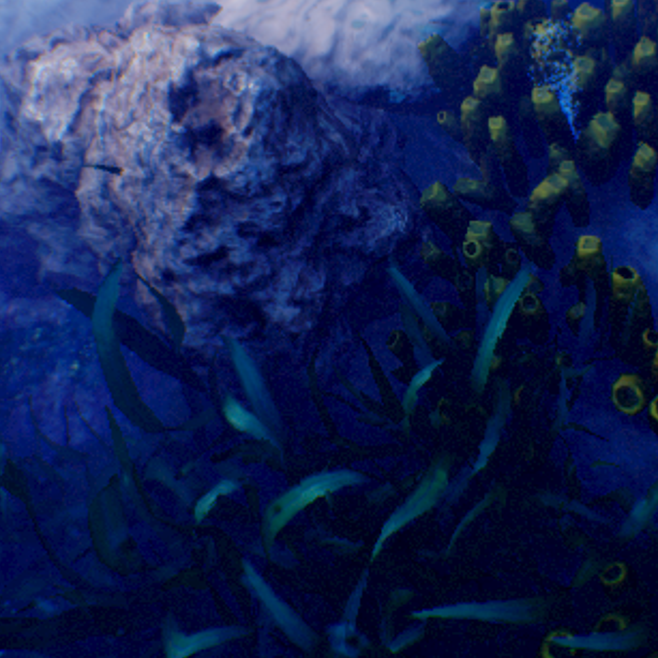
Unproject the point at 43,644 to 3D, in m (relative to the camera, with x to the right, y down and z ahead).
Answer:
(-1.09, 1.19, 3.08)

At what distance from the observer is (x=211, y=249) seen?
3.32 metres

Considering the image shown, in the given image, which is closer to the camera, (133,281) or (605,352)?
(605,352)

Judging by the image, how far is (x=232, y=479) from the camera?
3022mm

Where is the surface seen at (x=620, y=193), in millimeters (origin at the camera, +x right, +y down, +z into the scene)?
(1653, -765, 3661)

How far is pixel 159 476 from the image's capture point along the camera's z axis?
3.65m

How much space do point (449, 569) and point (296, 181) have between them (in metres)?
1.91

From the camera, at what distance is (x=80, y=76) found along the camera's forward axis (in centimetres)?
396

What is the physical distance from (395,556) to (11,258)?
3519mm

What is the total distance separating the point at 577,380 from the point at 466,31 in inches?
89.5

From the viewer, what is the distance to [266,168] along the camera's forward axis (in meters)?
3.09

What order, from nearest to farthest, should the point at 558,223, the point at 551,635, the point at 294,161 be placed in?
the point at 551,635 → the point at 294,161 → the point at 558,223

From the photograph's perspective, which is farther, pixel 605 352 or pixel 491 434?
pixel 605 352

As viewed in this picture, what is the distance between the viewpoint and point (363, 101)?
4.25 meters

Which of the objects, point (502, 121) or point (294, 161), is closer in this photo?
point (294, 161)

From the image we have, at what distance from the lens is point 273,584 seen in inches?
141

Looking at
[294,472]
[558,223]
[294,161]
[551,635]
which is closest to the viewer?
[551,635]

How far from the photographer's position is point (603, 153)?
3.33 metres

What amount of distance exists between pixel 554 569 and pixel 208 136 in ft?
8.22

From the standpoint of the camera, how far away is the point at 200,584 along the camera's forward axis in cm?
274

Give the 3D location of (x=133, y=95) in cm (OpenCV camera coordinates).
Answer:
(-99, -121, 347)

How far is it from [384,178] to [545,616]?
2.43m

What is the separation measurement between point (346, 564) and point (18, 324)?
114 inches
